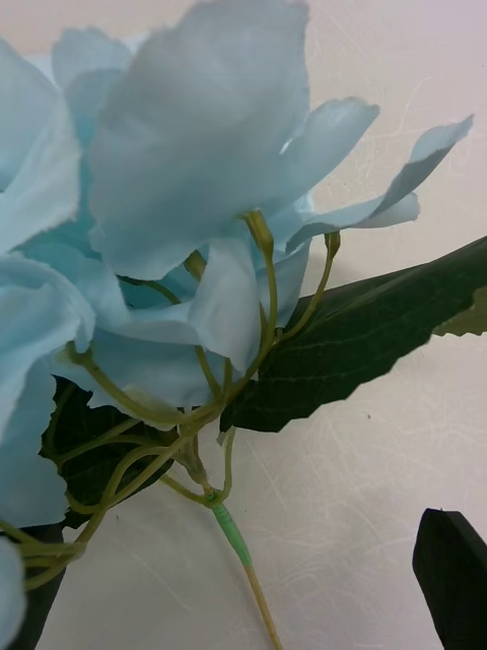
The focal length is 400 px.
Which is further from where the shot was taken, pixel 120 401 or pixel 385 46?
pixel 385 46

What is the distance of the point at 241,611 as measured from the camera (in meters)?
0.14

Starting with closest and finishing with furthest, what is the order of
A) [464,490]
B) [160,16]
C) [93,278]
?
[93,278] < [160,16] < [464,490]

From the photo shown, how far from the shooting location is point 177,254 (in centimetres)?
7.2

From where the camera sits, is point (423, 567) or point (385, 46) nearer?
point (423, 567)

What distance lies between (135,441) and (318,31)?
6.09 inches

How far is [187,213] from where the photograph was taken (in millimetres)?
67

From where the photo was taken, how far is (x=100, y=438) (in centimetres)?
9.3

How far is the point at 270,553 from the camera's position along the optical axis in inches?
5.73

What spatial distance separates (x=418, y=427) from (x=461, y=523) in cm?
8.8

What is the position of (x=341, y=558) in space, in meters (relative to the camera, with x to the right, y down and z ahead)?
(0.040, 0.094, 0.159)

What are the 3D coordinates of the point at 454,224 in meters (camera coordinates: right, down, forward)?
(0.096, -0.045, 0.178)

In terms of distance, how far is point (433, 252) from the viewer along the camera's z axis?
0.17 m

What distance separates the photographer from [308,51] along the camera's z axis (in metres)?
0.14

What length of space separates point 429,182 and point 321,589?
6.87 inches

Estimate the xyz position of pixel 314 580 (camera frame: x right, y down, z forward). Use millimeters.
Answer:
(28, 100, 154)

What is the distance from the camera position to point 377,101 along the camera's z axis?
158mm

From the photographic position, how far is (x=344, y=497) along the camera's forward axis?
15.9cm

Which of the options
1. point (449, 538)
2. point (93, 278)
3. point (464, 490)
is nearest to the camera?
point (93, 278)

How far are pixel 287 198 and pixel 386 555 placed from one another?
0.16 meters

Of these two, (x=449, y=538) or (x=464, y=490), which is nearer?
(x=449, y=538)

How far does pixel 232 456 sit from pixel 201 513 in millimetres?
21

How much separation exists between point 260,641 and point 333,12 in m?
0.24
